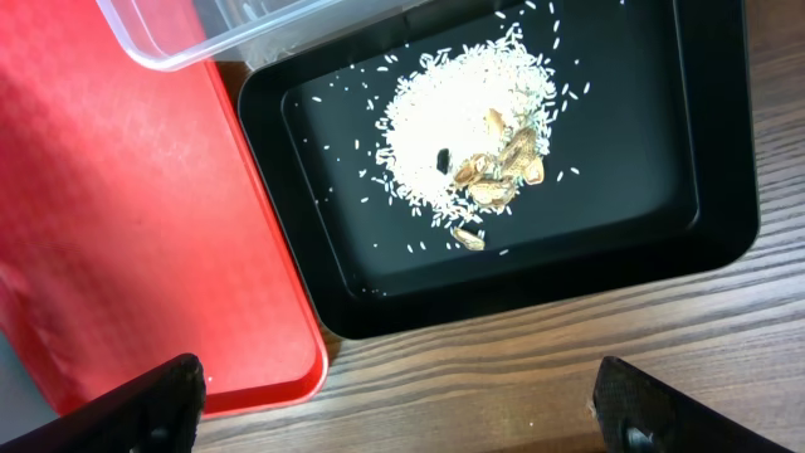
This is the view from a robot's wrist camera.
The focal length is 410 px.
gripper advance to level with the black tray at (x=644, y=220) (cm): 17.3
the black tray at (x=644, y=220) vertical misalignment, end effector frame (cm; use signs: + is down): 3.6
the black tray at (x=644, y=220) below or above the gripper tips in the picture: above
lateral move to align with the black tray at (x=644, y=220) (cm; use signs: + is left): -16.0
